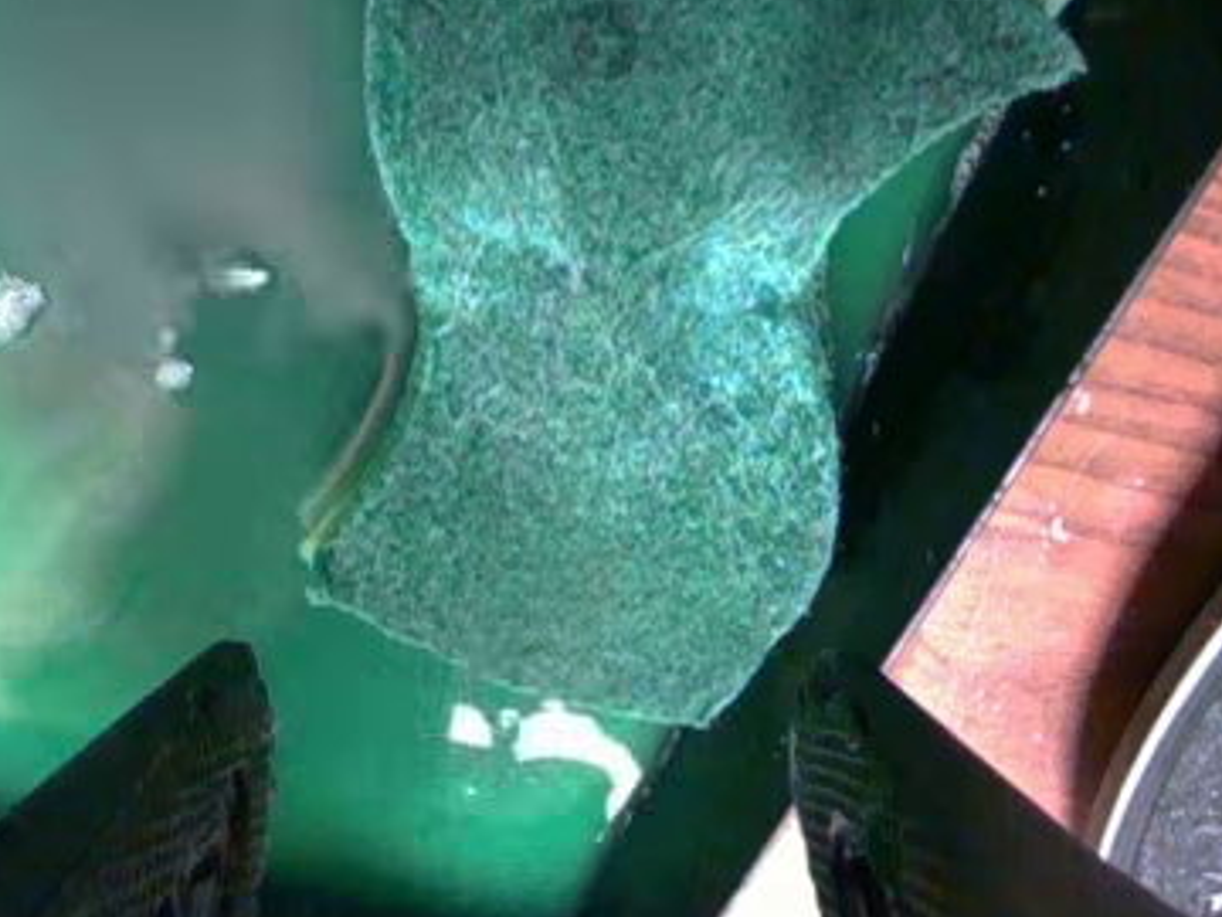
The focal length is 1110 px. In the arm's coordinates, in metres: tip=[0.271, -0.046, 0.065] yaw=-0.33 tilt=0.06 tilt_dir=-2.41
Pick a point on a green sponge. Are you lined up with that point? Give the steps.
Green sponge: pixel (683, 25)
Where the gripper would land: (537, 402)
Gap right in the picture ≈ 0.014 m
Gap up in the picture ≈ 0.047 m
Picture right, in the arm's axes = (cos(yaw), sin(yaw)) = (cos(-0.33), sin(-0.33)) = (0.946, -0.324)
Picture up, in the arm's axes = (-sin(yaw), cos(yaw)) = (0.324, 0.946)
Move = gap right × picture right + gap up × picture up = 0.014 × (0.946, -0.324) + 0.047 × (0.324, 0.946) = (0.028, 0.040) m
Target = tip + move = (0.271, -0.046) + (0.028, 0.040) = (0.299, -0.006) m
Length of the move = √(0.028² + 0.040²) = 0.049 m
Lined up (within 0.02 m)? 0.049 ≥ 0.02, so no
